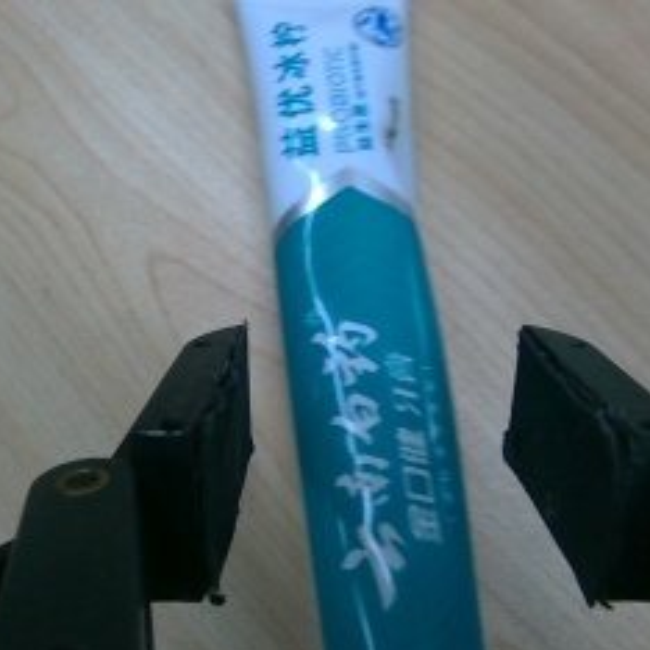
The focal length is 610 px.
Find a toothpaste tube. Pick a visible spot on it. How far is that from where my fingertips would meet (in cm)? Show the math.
Where the fingertips would meet: at (380, 368), depth ~ 11.2 cm
Toothpaste tube: at (326, 48), depth ~ 14.1 cm
Forward = object depth - fingertip depth = 14.1 - 11.2 = 2.9 cm
Right of the fingertips ~ -1.0 cm
Down from the fingertips ~ -7.3 cm
Total distance = sqrt(forward**2 + right**2 + down**2) = sqrt(2.9**2 + (-1.0)**2 + (-7.3)**2) = 7.9 cm
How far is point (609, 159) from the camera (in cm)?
15.7
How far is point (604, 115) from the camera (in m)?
0.159
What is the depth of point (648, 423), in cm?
7.0
